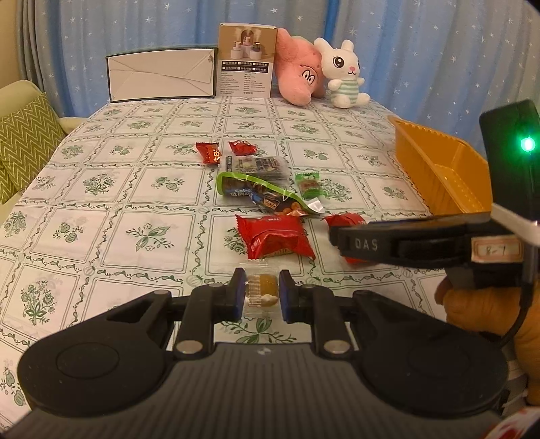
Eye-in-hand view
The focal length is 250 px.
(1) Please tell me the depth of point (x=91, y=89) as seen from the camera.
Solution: 88.2 centimetres
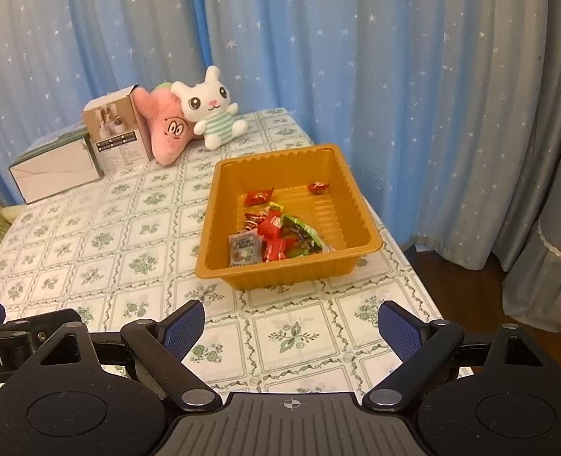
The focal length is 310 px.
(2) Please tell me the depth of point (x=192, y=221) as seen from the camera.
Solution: 53.0 centimetres
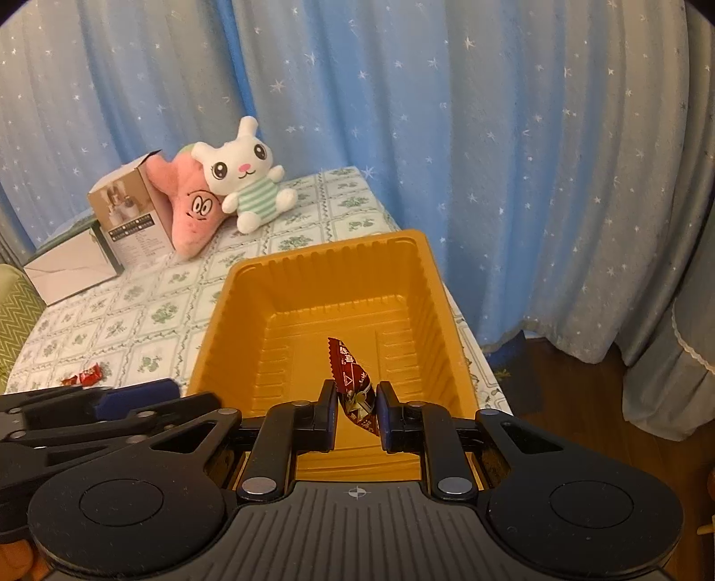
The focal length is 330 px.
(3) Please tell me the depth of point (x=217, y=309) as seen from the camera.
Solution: 30.9 centimetres
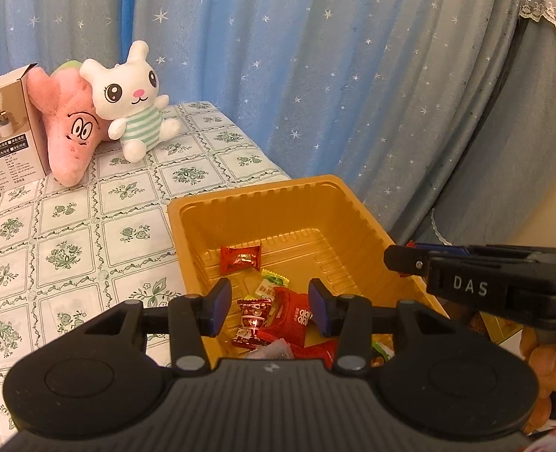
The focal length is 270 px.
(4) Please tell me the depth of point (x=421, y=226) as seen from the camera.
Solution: 117.4 centimetres
